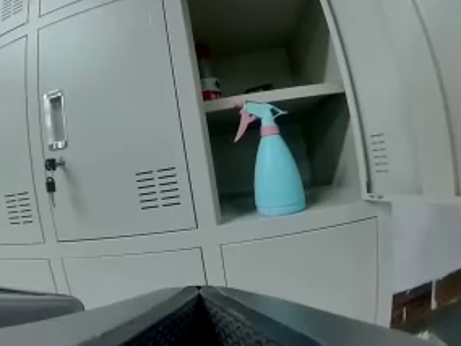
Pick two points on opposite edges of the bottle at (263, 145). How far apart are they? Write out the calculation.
True size ≈ 18.7 cm
Opposite edges: (253, 103), (281, 215)
Size in the image = √((281 − 253)² + (215 − 103)²) = 115 px
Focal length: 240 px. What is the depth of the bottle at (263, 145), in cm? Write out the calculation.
Distance = focal length × true size ÷ size in the image = 240 × 18.7 ÷ 115 = 39.0 cm
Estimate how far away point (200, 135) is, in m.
0.370
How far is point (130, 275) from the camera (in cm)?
37.7
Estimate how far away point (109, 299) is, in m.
0.380
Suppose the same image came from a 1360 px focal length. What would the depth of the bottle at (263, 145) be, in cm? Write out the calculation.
Distance = focal length × true size ÷ size in the image = 1360 × 18.7 ÷ 115 = 221.1 cm
